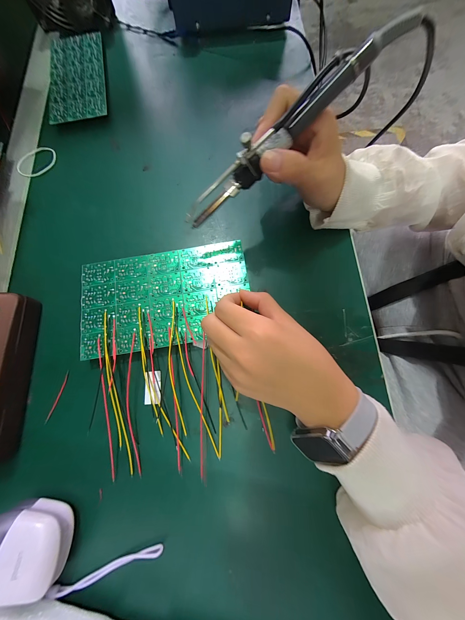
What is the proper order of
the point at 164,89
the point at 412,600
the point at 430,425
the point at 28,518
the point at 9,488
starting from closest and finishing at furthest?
the point at 412,600
the point at 28,518
the point at 9,488
the point at 430,425
the point at 164,89

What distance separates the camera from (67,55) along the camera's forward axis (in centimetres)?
31.6

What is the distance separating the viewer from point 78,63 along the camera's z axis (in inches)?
12.28

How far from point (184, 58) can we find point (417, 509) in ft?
1.910

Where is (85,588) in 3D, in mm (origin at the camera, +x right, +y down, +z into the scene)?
(-117, 223, 169)

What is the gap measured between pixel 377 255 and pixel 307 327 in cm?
22.9

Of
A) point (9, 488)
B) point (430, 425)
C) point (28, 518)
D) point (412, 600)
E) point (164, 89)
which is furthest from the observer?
point (164, 89)

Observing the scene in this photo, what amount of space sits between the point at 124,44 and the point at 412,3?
6.831ft

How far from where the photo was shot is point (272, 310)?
0.188 metres

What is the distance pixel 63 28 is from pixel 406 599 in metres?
0.776

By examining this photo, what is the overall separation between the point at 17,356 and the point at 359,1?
2.482m

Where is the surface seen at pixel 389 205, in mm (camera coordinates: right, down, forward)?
(164, -110, 222)

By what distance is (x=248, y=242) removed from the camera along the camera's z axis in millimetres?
250

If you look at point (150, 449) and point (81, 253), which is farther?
point (81, 253)

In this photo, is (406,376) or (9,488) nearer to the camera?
(9,488)

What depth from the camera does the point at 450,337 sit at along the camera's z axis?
0.291m

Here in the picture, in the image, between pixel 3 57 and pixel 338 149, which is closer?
pixel 338 149

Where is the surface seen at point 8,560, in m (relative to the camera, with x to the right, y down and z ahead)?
(-0.159, 0.178, 0.151)

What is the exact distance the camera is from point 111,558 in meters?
0.178

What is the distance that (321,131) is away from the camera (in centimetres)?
17.1

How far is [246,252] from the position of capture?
24.8 cm

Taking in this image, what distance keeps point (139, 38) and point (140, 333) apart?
48.3cm

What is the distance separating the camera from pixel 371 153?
22.6 centimetres
